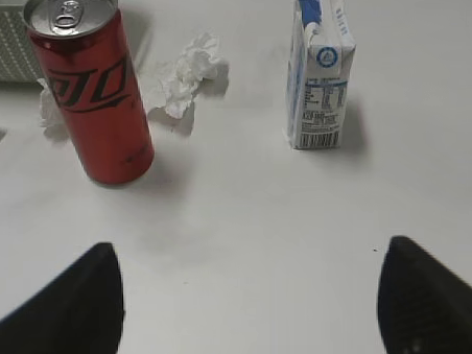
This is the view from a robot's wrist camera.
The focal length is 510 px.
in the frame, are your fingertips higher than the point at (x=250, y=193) No.
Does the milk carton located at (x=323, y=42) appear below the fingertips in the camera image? No.
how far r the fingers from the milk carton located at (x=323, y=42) 252 millimetres.
